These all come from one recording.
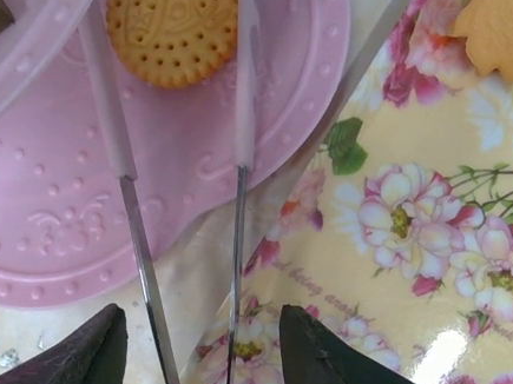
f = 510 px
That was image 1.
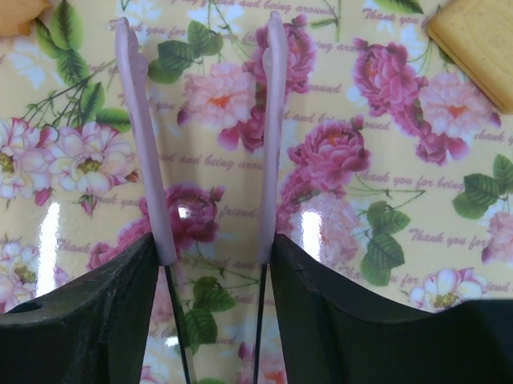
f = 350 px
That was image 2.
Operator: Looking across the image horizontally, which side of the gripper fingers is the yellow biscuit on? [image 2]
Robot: right
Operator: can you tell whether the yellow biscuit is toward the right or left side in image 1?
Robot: left
